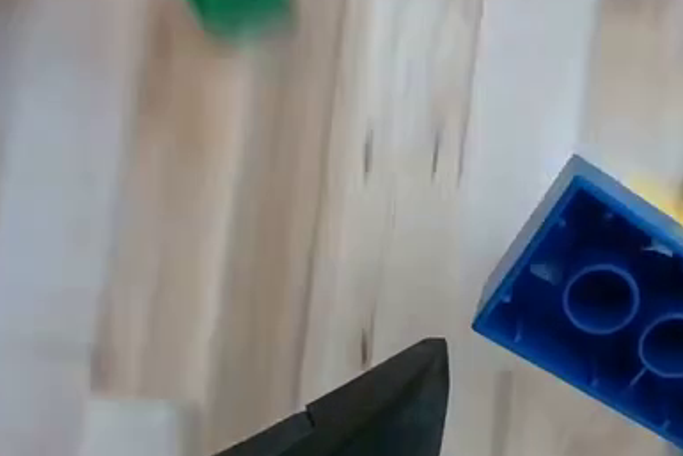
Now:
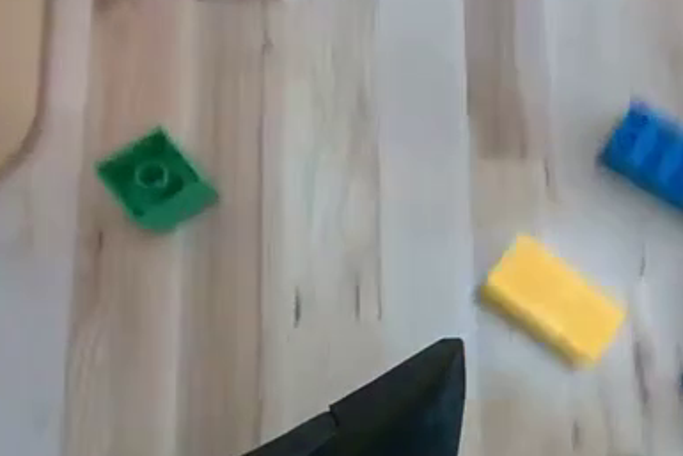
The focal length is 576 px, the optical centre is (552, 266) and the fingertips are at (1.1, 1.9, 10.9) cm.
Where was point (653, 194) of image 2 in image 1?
out of view
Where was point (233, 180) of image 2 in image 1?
out of view
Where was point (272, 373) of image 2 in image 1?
[331, 228]
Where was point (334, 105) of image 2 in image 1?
out of view
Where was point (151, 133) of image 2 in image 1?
out of view
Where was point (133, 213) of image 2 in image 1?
[200, 7]
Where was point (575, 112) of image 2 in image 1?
out of view
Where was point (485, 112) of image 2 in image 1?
out of view
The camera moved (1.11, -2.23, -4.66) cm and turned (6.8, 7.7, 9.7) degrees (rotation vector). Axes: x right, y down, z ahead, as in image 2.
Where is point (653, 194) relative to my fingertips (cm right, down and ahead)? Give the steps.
In image 1: out of view, so can't triangulate
Depth ~ 29.1 cm
Right of the camera = (x - centre x) * depth / focal length = (653 - 552) * 29.1 / 576 = 5.1 cm
Down from the camera = (y - centre y) * depth / focal length = (194 - 266) * 29.1 / 576 = -3.6 cm
Offset = (right, down, depth) - fingertips = (5.1, -3.6, 29.1) - (1.1, 1.9, 10.9) = (4.0, -5.5, 18.2) cm
Would closing now pinch that exact spot? no
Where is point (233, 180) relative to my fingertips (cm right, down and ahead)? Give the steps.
In image 1: out of view, so can't triangulate
Depth ~ 26.7 cm
Right of the camera ~ -15.0 cm
Down from the camera ~ -4.0 cm
Offset = (right, down, depth) - fingertips = (-15.0, -4.0, 26.7) - (1.1, 1.9, 10.9) = (-16.1, -5.9, 15.8) cm
Would closing now pinch that exact spot? no
